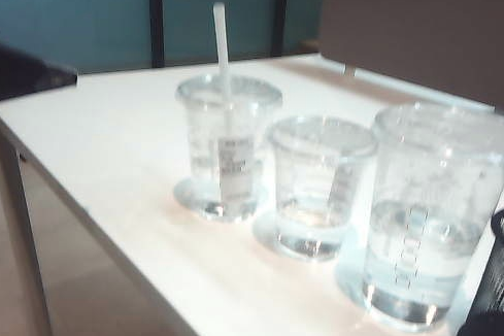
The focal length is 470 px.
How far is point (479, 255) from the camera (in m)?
0.433
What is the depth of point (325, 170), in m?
0.353
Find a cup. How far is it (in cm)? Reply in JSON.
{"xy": [322, 152], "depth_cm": 35.2}
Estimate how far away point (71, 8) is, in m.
2.612
